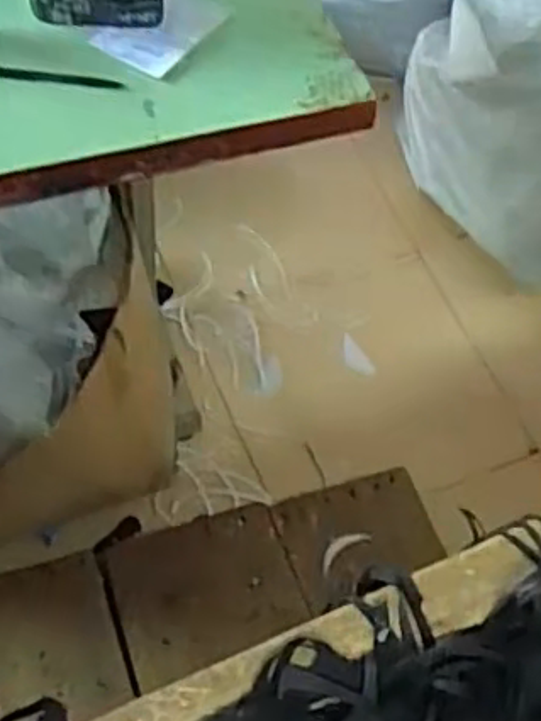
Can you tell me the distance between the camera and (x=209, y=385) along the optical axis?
1.75 meters

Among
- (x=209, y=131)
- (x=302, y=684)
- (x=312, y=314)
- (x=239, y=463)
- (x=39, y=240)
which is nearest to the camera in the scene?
(x=302, y=684)

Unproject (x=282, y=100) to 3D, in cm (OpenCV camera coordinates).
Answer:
(1.4, -28.7, 108.3)

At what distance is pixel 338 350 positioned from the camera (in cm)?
179.1

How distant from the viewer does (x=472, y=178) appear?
1.84m

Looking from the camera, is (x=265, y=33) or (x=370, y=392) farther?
(x=370, y=392)

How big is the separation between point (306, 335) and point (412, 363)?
0.681ft

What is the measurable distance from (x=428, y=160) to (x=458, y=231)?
153 millimetres

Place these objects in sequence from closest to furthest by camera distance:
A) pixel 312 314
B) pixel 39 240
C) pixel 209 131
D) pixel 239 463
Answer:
1. pixel 209 131
2. pixel 39 240
3. pixel 239 463
4. pixel 312 314

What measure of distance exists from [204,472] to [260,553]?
232 millimetres

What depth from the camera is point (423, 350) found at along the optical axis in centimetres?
178.1

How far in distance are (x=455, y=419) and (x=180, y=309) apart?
0.54 meters

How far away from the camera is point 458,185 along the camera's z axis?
6.135 feet

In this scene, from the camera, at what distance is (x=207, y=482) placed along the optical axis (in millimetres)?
1623

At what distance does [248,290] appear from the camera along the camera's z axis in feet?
6.00

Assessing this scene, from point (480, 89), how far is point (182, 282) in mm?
640

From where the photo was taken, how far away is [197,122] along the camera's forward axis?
1035 mm

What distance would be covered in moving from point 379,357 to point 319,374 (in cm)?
11.5

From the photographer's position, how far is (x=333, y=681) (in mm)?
436

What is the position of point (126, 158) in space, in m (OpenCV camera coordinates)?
(-0.150, -0.211, 1.030)

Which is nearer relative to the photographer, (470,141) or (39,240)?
(39,240)

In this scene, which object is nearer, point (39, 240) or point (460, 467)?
point (39, 240)

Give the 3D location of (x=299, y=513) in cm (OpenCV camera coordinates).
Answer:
(4.5, 23.7, 148.3)
